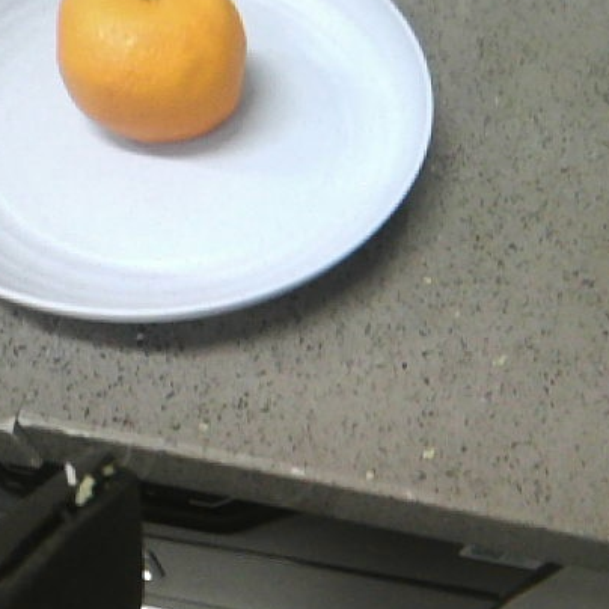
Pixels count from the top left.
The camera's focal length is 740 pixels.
1. Horizontal and vertical move so the jaws point at the orange (inches)? Use signs: + is left and down.
(3.2, -2.3)
2. How far from the tips of my gripper is the plate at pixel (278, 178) (inches)?
8.6
3. If the gripper moves 4.4 inches in the direction it points, is it still short of the orange, or not? True or false?
True
